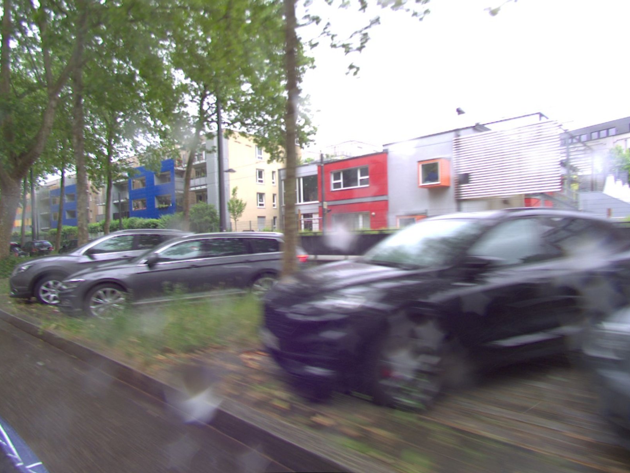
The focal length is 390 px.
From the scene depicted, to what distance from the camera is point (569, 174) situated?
27407 mm

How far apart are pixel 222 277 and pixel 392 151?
24425 mm

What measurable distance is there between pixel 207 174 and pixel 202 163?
2.28 meters

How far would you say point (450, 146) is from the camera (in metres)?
26.3

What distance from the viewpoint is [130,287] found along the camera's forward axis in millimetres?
6691

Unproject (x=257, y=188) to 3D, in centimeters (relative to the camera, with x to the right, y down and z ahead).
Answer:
(-686, -553, 4651)

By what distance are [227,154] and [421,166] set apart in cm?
2381

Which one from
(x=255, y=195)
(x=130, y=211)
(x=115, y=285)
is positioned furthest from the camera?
(x=130, y=211)

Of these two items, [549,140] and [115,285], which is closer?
[115,285]

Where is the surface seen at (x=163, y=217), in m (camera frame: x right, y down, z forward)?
(-16.24, -1.99, 42.01)

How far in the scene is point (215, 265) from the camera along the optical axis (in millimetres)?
7185

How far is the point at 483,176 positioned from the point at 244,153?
1109 inches

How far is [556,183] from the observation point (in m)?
22.0

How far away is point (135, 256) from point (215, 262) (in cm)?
218

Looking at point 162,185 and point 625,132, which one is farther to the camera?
point 625,132

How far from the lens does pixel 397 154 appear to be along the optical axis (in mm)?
29068

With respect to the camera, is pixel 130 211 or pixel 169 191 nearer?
pixel 169 191

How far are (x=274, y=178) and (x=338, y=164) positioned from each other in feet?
59.0

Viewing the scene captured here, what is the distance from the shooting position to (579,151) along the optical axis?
3628 cm

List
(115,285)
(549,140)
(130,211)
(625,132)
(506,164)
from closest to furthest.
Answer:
(115,285) < (549,140) < (506,164) < (130,211) < (625,132)

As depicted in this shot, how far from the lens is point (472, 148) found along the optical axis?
25.1 metres

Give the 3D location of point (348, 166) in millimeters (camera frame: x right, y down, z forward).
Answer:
(2660, -5493, 31745)

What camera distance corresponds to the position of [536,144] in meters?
22.5
